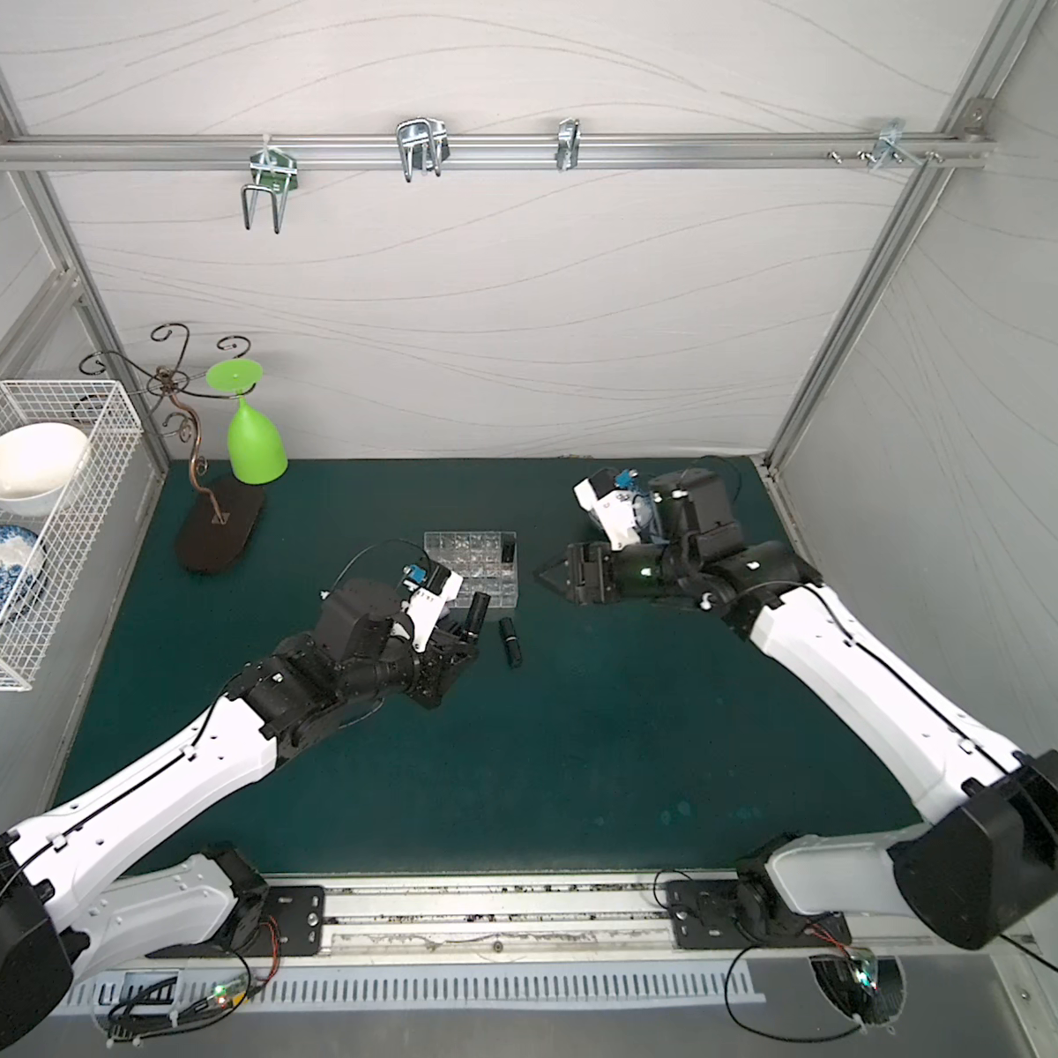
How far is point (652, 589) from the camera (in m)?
0.66
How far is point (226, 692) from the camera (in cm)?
54.0
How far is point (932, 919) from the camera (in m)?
0.46
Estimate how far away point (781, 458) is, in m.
1.25
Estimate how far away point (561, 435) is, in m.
1.25
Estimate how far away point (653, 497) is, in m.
0.63
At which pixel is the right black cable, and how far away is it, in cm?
(680, 871), 74.6 cm
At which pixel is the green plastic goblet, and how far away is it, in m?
(257, 456), 0.944 m
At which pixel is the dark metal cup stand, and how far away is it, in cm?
(214, 537), 110.1 cm
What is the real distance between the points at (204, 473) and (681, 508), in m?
0.75
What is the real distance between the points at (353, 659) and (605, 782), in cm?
45.5
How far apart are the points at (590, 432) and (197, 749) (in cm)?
93.3
